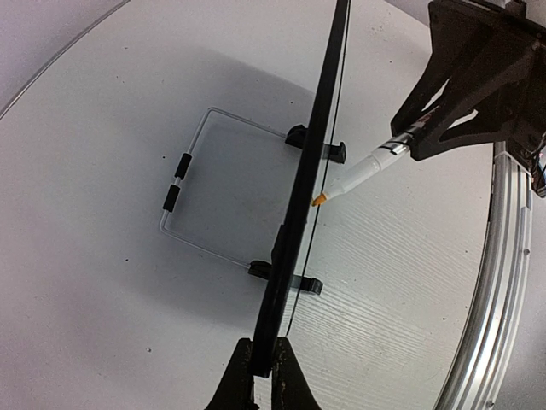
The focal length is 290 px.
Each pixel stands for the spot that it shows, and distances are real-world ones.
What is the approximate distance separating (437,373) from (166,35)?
23.56 inches

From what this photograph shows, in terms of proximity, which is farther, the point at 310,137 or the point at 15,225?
the point at 15,225

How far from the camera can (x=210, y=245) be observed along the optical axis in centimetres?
28.6

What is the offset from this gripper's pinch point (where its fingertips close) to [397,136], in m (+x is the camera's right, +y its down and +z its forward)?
(0.063, -0.082, 0.034)

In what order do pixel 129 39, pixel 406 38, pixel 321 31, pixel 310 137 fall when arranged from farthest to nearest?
pixel 406 38 → pixel 321 31 → pixel 129 39 → pixel 310 137

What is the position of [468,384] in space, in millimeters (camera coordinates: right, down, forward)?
(264, 240, 258)

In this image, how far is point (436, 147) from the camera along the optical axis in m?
0.124

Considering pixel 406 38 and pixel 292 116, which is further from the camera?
pixel 406 38

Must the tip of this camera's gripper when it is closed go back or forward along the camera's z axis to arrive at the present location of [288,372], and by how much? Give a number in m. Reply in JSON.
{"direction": "back", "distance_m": 0.024}

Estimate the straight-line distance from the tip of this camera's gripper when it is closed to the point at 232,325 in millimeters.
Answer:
185

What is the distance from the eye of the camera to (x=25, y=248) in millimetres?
248

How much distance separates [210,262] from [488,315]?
14.67 inches

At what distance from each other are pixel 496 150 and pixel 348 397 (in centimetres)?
48.3

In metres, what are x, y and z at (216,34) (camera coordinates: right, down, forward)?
(-0.075, -0.252, 0.392)

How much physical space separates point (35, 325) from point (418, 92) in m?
0.386

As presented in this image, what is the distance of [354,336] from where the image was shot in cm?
27.5

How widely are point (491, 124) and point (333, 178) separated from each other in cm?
21.7

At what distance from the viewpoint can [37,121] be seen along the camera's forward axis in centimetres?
30.0

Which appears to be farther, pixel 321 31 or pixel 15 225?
pixel 321 31

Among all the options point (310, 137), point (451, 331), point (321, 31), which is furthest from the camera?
point (321, 31)

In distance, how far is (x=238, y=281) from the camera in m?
0.279

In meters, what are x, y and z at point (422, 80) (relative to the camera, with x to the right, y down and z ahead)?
(0.079, -0.060, 0.123)

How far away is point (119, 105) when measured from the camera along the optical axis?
0.326m

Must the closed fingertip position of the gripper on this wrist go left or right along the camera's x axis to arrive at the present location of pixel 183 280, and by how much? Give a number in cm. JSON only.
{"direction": "left", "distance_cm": 8.0}

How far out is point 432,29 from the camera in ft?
0.390

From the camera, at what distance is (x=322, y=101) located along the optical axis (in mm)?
90

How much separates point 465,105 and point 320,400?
0.287m
